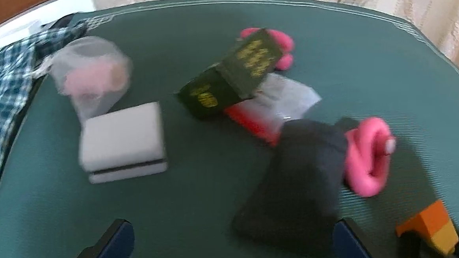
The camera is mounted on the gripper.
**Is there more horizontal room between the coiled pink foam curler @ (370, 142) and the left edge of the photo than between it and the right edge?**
Yes.

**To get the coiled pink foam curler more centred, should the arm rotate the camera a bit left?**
No.

